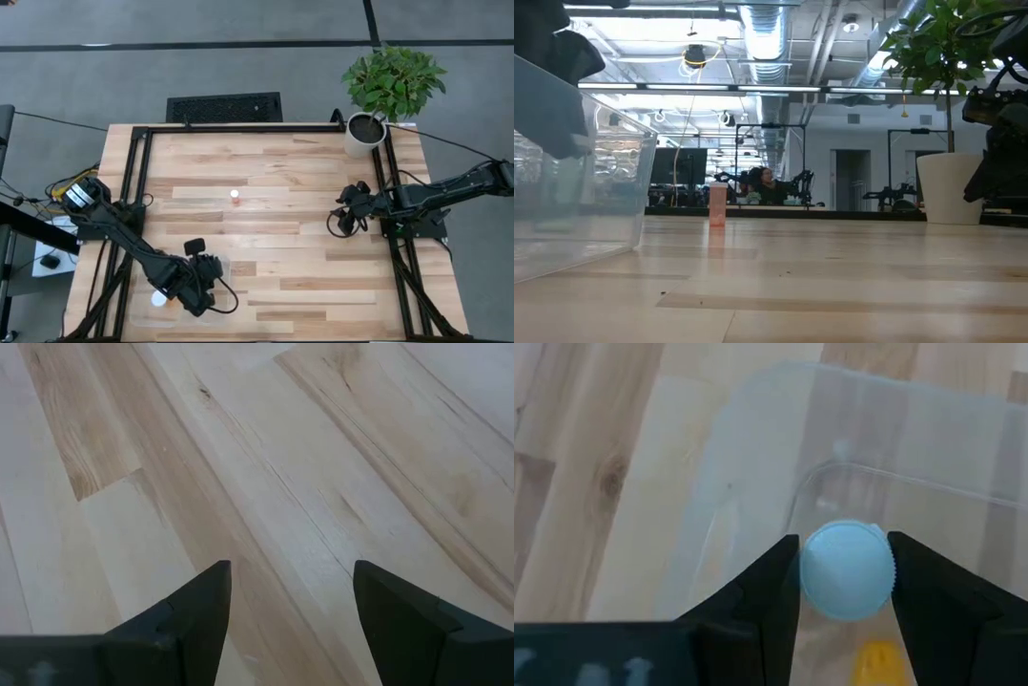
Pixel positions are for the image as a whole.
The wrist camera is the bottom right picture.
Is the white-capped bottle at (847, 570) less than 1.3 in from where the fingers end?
Yes

